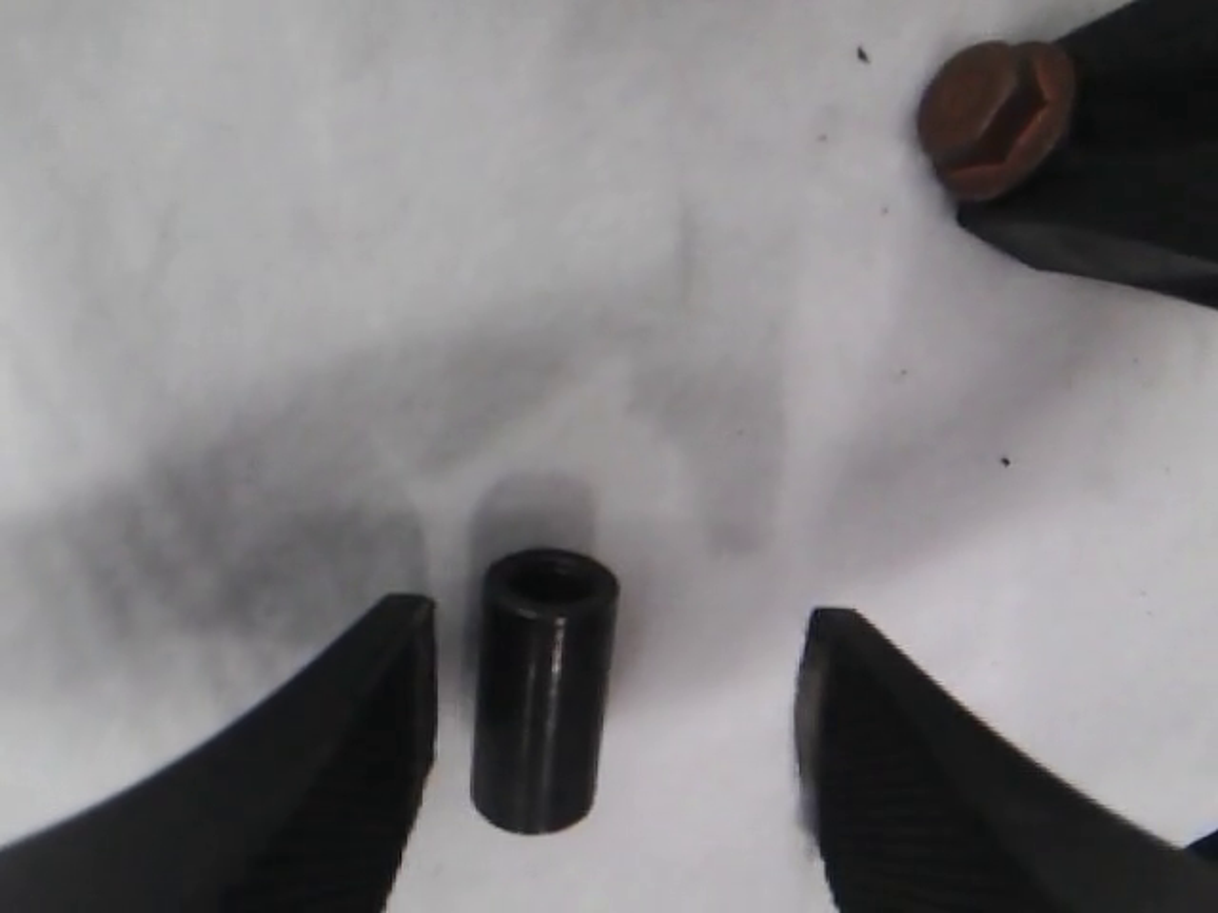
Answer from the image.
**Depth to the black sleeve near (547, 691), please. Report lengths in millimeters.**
111

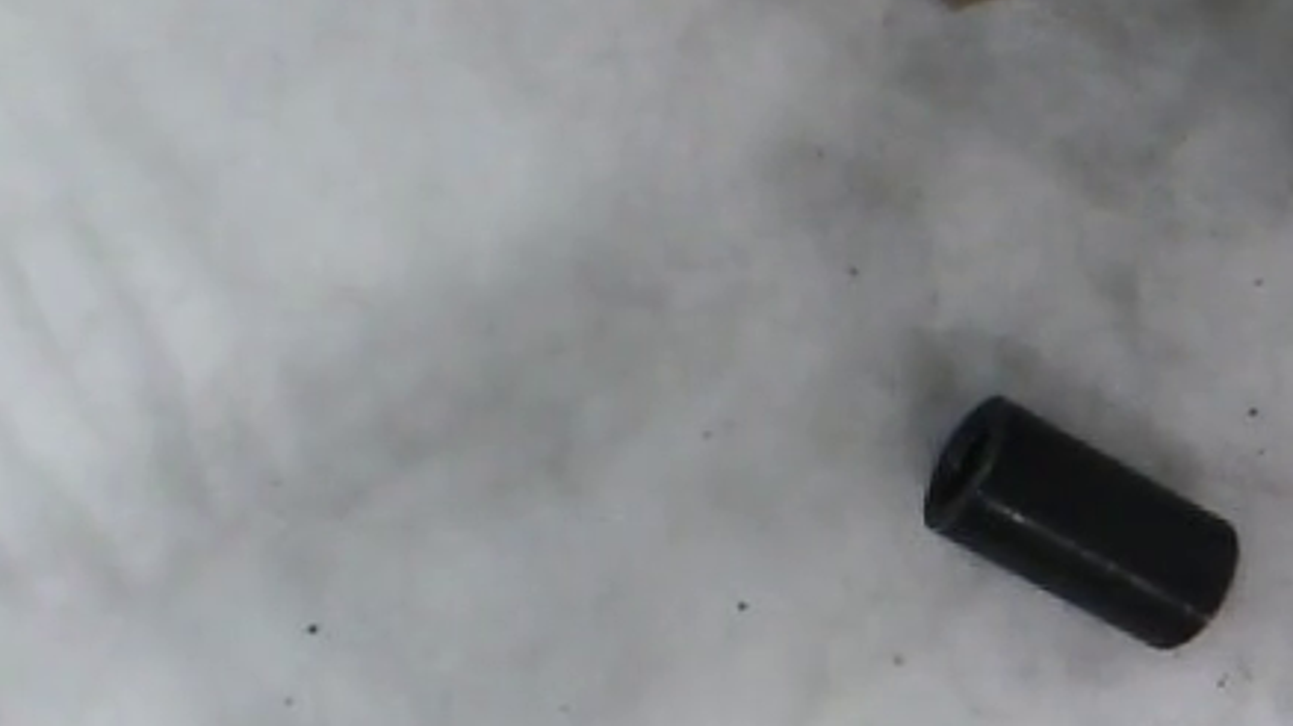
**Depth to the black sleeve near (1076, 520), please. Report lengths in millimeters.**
160

